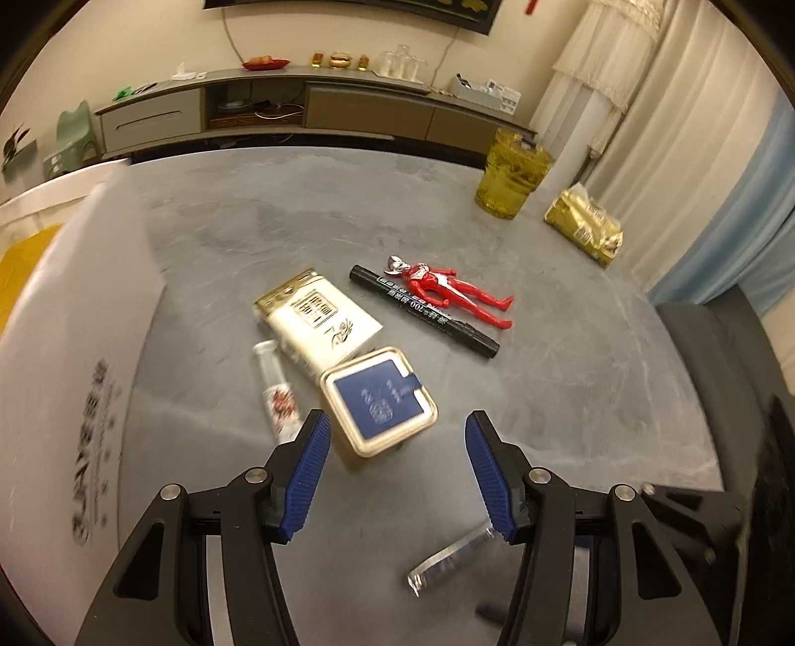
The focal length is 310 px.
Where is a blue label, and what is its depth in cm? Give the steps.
Position in the image: (379, 398)
Endpoints: (369, 367), (397, 425)
Apparent size = sqrt((397 - 369)^2 + (425 - 367)^2) = 64 px
Physical size: about 3.2 cm
Distance from the camera = focal length * physical size / apparent size = 310 * 3.2 / 64 = 15.5 cm
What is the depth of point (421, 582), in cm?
12.7
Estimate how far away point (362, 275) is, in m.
0.244
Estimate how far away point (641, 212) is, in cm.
115.7
